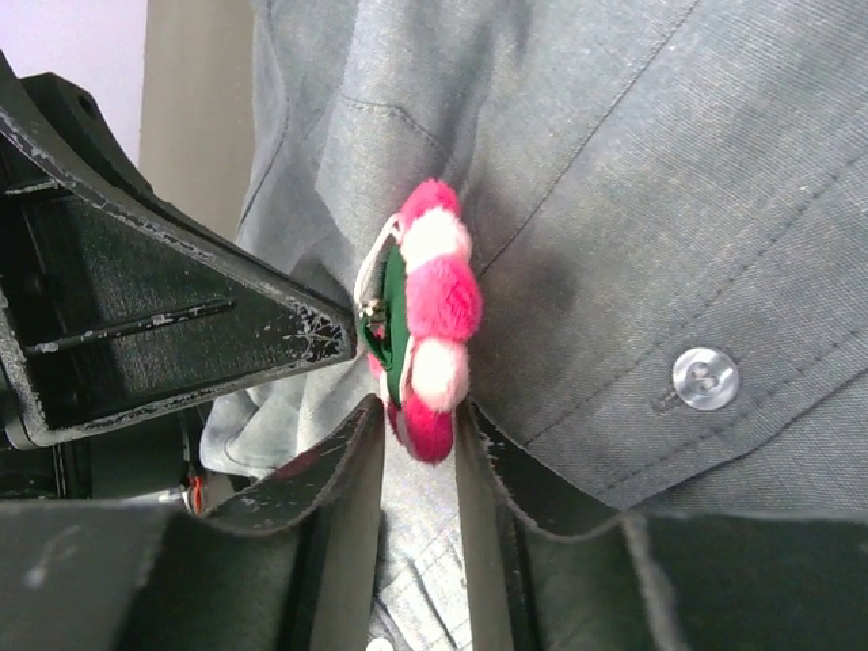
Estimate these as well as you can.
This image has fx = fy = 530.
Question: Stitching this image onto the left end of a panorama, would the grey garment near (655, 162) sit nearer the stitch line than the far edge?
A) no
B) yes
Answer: B

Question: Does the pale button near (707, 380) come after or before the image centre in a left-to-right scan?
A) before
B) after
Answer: B

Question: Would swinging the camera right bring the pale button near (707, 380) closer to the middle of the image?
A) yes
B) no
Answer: A

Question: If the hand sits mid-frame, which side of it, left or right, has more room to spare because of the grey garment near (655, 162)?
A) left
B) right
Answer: A

